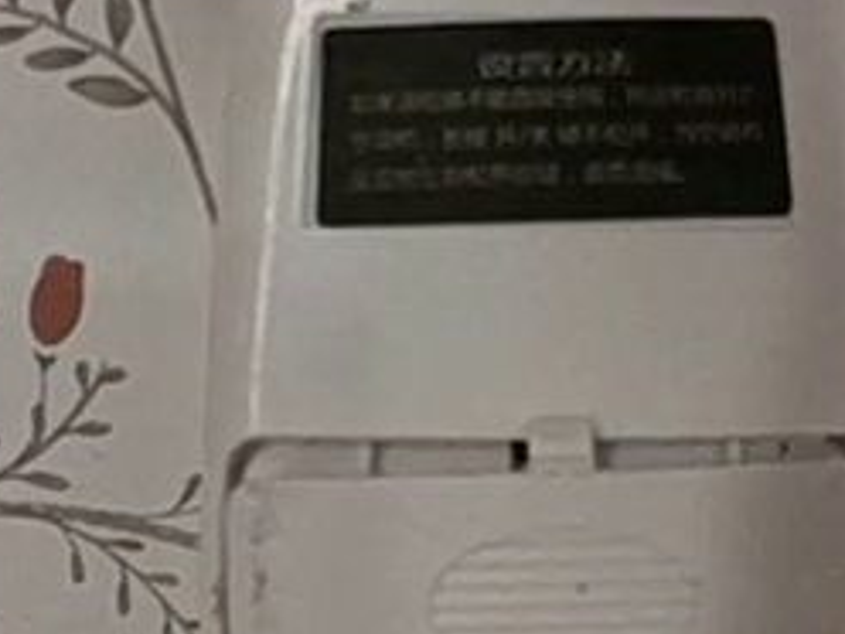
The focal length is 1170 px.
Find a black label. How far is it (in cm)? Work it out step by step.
Location: (475, 121)
Opposite edges: (320, 126), (780, 118)
Span in pixels = √((780 − 320)² + (126 − 118)²) = 460 px
Actual span ≈ 3.6 cm
Depth = focal length × actual span ÷ span in pixels = 1170 × 3.6 ÷ 460 = 9.2 cm
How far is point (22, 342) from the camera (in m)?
0.10
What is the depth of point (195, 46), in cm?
11.1
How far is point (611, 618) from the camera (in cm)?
8.1
